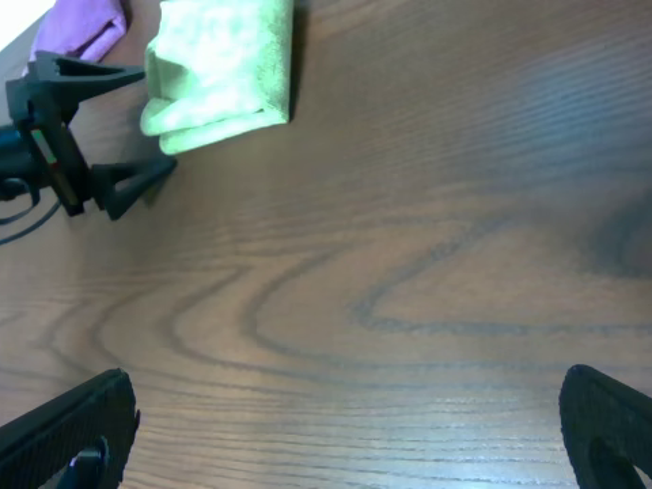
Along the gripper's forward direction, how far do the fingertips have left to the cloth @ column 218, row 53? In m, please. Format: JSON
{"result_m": 0.325}
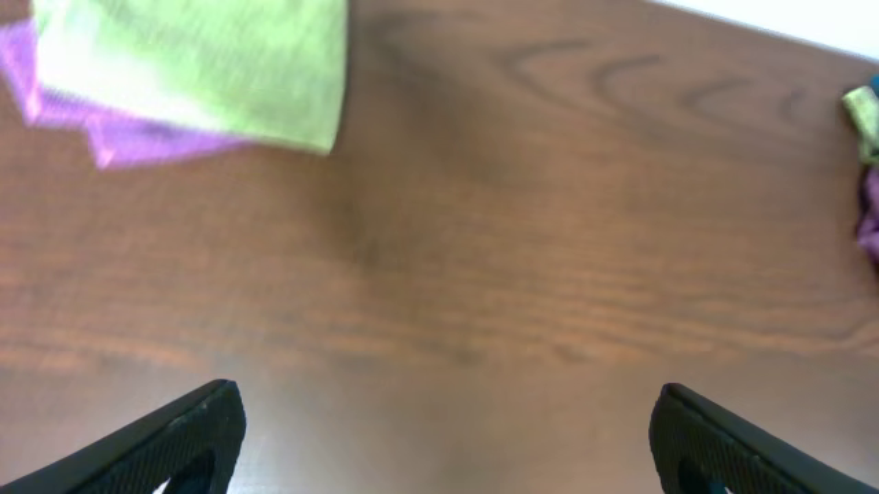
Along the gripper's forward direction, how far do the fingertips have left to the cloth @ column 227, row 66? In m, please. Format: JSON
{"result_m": 0.196}
